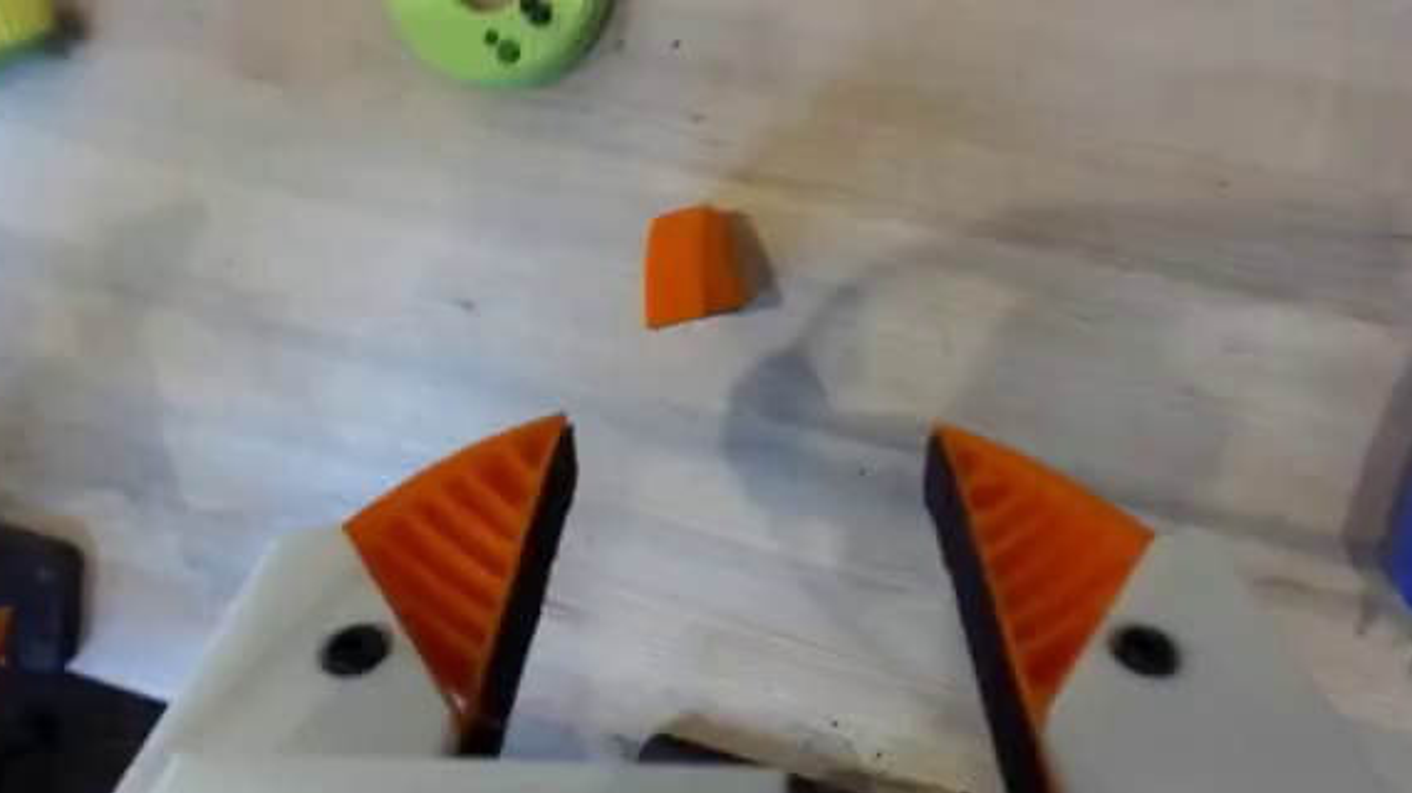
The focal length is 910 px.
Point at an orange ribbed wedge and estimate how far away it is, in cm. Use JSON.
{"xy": [692, 263], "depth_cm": 33.4}
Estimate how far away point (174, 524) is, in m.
0.440
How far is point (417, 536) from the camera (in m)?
0.159
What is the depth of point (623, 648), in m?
0.409
